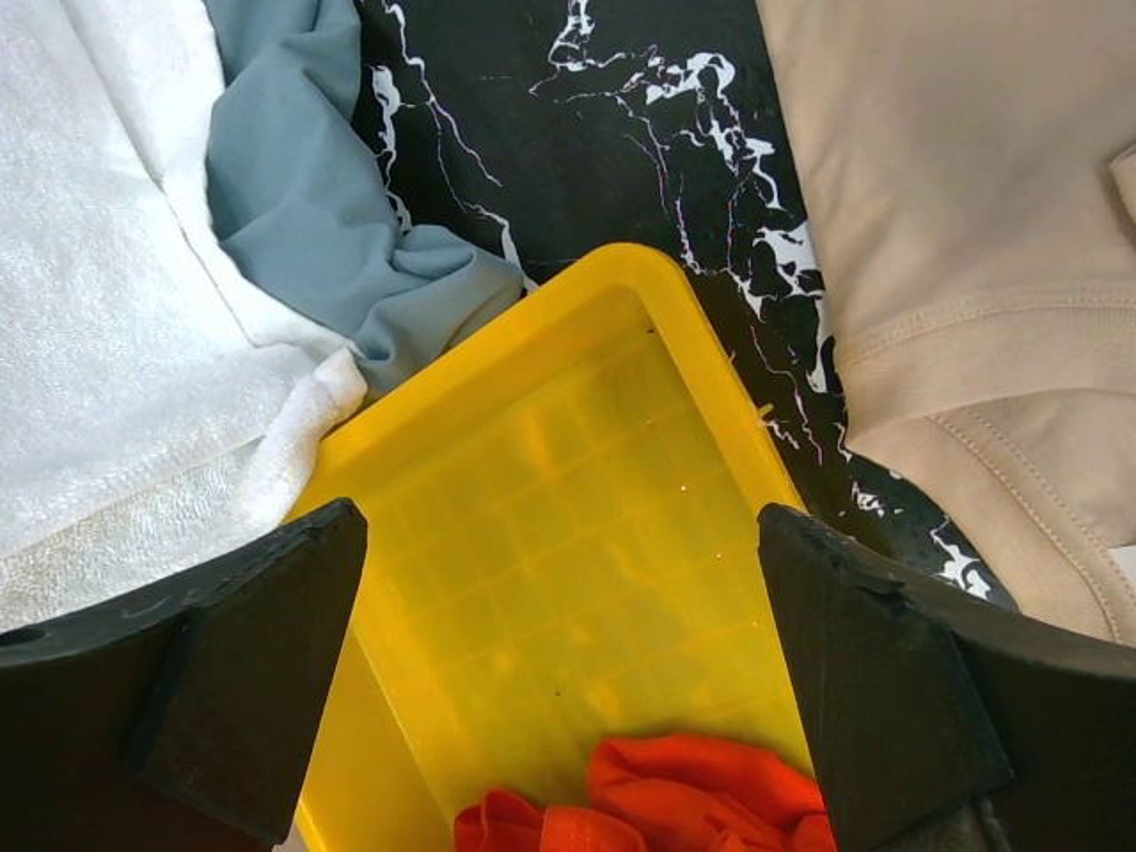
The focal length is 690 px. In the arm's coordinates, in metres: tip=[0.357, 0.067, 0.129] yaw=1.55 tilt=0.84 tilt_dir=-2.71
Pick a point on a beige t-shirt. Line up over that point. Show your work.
Beige t-shirt: at (964, 128)
Spot straight below the gripper: (701, 451)
Error right in the image ≈ 0.077 m
Error up in the image ≈ 0.104 m
Image right, in the arm's axes = (cos(yaw), sin(yaw)) = (cos(1.55), sin(1.55)) = (0.021, 1.000)
Image up, in the arm's axes = (-sin(yaw), cos(yaw)) = (-1.000, 0.021)
Move = error right * image right + error up * image up = 0.077 * (0.021, 1.000) + 0.104 * (-1.000, 0.021) = (-0.102, 0.079) m
Target = tip + move = (0.357, 0.067) + (-0.102, 0.079) = (0.255, 0.146) m
Length of the move = sqrt((-0.102)^2 + 0.079^2) = 0.129 m
Already lined up (within 0.02 m)? 0.129 >= 0.02, so no
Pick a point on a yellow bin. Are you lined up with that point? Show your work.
Yellow bin: at (561, 487)
Spot straight below the gripper: (701, 451)
Error right in the image ≈ -0.056 m
Error up in the image ≈ -0.019 m
Image right, in the arm's axes = (cos(yaw), sin(yaw)) = (cos(1.55), sin(1.55)) = (0.021, 1.000)
Image up, in the arm's axes = (-sin(yaw), cos(yaw)) = (-1.000, 0.021)
Move = error right * image right + error up * image up = -0.056 * (0.021, 1.000) + (-0.019) * (-1.000, 0.021) = (0.018, -0.056) m
Target = tip + move = (0.357, 0.067) + (0.018, -0.056) = (0.375, 0.011) m
Length of the move = sqrt(0.018^2 + (-0.056)^2) = 0.059 m
Lined up (within 0.02 m)? 0.059 >= 0.02, so no
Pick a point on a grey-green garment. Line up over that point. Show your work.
Grey-green garment: at (306, 222)
Spot straight below the gripper: (701, 451)
Error right in the image ≈ -0.136 m
Error up in the image ≈ 0.080 m
Image right, in the arm's axes = (cos(yaw), sin(yaw)) = (cos(1.55), sin(1.55)) = (0.021, 1.000)
Image up, in the arm's axes = (-sin(yaw), cos(yaw)) = (-1.000, 0.021)
Move = error right * image right + error up * image up = -0.136 * (0.021, 1.000) + 0.080 * (-1.000, 0.021) = (-0.083, -0.134) m
Target = tip + move = (0.357, 0.067) + (-0.083, -0.134) = (0.274, -0.067) m
Length of the move = sqrt((-0.083)^2 + (-0.134)^2) = 0.158 m
Already lined up (within 0.02 m)? 0.158 >= 0.02, so no
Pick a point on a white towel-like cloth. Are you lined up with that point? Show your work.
White towel-like cloth: at (171, 400)
Spot straight below the gripper: (701, 451)
Error right in the image ≈ -0.174 m
Error up in the image ≈ 0.015 m
Image right, in the arm's axes = (cos(yaw), sin(yaw)) = (cos(1.55), sin(1.55)) = (0.021, 1.000)
Image up, in the arm's axes = (-sin(yaw), cos(yaw)) = (-1.000, 0.021)
Move = error right * image right + error up * image up = -0.174 * (0.021, 1.000) + 0.015 * (-1.000, 0.021) = (-0.019, -0.174) m
Target = tip + move = (0.357, 0.067) + (-0.019, -0.174) = (0.338, -0.107) m
Length of the move = sqrt((-0.019)^2 + (-0.174)^2) = 0.175 m
Lined up (within 0.02 m)? 0.175 >= 0.02, so no
